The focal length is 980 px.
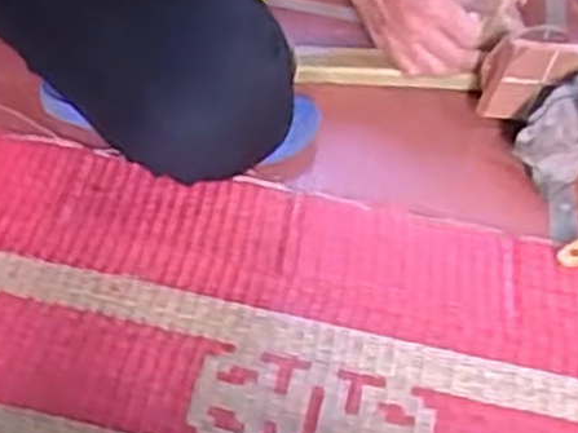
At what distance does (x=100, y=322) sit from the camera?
0.64 metres

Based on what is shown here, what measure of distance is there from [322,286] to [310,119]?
0.15 m

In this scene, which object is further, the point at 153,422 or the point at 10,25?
the point at 10,25

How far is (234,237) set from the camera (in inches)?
27.65

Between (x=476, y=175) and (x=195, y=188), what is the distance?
21.9 centimetres

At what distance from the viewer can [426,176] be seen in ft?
2.55

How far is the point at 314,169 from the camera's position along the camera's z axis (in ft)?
2.50

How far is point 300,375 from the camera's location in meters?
0.64

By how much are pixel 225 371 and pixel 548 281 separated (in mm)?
241

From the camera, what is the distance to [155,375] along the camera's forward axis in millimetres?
621

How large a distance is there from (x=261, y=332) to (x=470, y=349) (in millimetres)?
132

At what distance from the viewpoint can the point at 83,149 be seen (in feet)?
2.43

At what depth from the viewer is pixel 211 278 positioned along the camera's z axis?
67.8 centimetres

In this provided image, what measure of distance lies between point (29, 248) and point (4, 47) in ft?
0.70

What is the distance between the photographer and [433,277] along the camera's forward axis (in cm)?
70.7

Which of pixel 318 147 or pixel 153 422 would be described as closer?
pixel 153 422

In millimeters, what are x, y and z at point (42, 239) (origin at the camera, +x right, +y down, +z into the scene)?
(-172, 17, 675)

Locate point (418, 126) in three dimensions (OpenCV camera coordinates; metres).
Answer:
(0.102, -0.074, 0.826)

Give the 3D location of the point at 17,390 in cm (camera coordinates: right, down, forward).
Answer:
(-16.9, 11.0, 60.7)

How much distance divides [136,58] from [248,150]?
0.326 ft
